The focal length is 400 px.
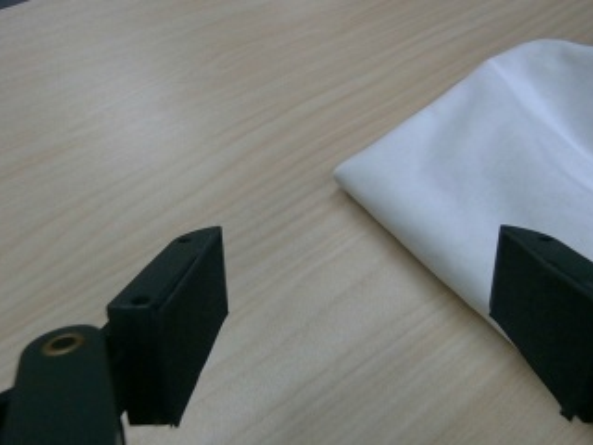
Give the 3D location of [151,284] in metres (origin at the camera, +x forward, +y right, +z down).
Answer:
(0.076, -0.026, 0.011)

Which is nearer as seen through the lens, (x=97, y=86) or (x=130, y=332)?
(x=130, y=332)

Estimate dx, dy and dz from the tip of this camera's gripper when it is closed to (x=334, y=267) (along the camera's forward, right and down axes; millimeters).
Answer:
(73, -1, 13)

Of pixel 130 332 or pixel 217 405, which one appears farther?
pixel 217 405

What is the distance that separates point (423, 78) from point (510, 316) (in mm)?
201

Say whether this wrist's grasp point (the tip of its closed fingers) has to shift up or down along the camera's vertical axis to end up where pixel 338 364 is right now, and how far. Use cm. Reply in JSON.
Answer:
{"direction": "down", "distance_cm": 5.0}

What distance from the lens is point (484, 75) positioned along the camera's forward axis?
23.0cm

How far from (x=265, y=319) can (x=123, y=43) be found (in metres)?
0.23

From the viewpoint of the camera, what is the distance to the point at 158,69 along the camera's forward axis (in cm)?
27.6

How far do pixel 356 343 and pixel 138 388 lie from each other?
110 millimetres

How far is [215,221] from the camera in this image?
206mm

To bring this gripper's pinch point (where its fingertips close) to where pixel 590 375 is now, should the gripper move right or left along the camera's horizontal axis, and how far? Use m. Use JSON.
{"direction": "right", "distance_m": 0.032}

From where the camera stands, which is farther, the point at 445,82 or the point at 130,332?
the point at 445,82

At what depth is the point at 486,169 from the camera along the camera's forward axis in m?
0.20

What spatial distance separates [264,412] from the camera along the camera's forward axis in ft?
0.51

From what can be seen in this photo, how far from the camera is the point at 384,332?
6.59 inches

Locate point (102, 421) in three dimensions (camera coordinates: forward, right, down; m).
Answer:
(0.051, -0.024, 0.025)

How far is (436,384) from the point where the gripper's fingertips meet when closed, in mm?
79

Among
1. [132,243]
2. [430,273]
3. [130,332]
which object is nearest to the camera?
[130,332]

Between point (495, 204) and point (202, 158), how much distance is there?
6.17 inches

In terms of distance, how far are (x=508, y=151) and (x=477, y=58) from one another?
0.09 m

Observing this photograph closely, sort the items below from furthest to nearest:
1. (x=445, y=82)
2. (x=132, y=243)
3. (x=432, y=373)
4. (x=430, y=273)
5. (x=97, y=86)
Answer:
1. (x=97, y=86)
2. (x=445, y=82)
3. (x=132, y=243)
4. (x=430, y=273)
5. (x=432, y=373)

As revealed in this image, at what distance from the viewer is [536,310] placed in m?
0.08

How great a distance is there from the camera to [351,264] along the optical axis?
185 millimetres

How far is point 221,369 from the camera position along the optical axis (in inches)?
6.55

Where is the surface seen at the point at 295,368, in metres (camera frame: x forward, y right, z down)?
(0.164, 0.000, 0.059)

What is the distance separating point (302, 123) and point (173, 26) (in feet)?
0.47
